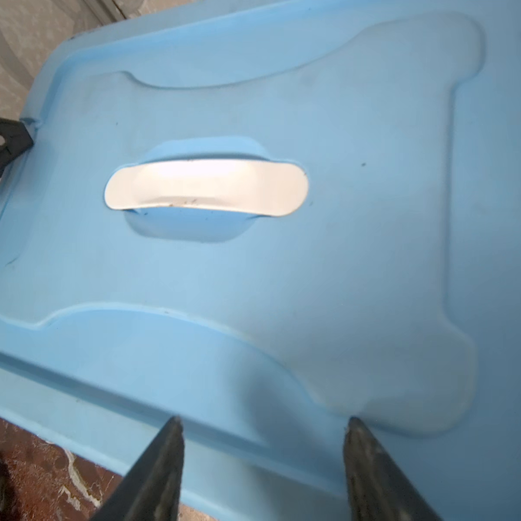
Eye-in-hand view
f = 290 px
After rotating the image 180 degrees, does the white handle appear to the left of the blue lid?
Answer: no
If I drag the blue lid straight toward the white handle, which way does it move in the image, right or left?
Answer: left
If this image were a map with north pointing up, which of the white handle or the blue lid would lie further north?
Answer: the white handle
